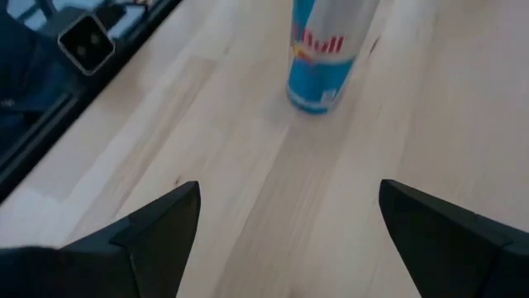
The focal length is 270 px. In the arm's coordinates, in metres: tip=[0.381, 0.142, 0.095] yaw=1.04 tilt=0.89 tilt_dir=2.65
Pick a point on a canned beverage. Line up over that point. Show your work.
Canned beverage: pixel (331, 21)
Where the gripper would land: (284, 241)
Error right in the image ≈ 0.029 m
Error up in the image ≈ 0.101 m
Image right, in the arm's axes = (cos(yaw), sin(yaw)) = (cos(1.04), sin(1.04)) = (0.506, 0.862)
Image up, in the arm's axes = (-sin(yaw), cos(yaw)) = (-0.862, 0.506)
Move = error right × image right + error up × image up = 0.029 × (0.506, 0.862) + 0.101 × (-0.862, 0.506) = (-0.072, 0.076) m
Target = tip + move = (0.381, 0.142) + (-0.072, 0.076) = (0.309, 0.218) m
Length of the move = √((-0.072)² + 0.076²) = 0.105 m
Lined up before the move (within 0.02 m)? 0.105 ≥ 0.02, so no
